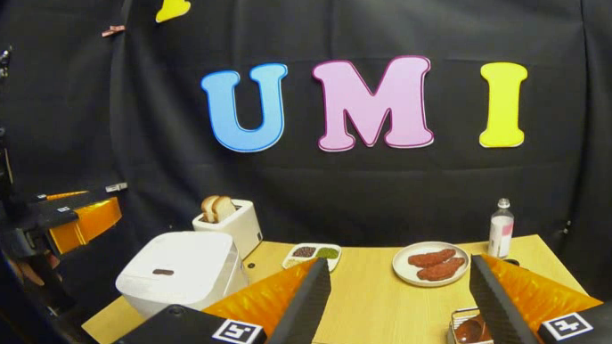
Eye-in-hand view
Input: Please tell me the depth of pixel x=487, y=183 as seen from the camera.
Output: 0.796 meters
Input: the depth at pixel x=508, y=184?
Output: 0.778 meters
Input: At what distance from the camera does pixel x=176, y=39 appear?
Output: 0.860 meters
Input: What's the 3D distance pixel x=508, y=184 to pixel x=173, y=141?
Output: 1.195 meters
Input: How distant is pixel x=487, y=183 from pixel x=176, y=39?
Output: 1.236 meters
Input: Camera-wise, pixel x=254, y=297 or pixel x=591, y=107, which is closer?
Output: Pixel x=254, y=297
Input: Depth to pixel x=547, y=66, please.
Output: 0.636 meters
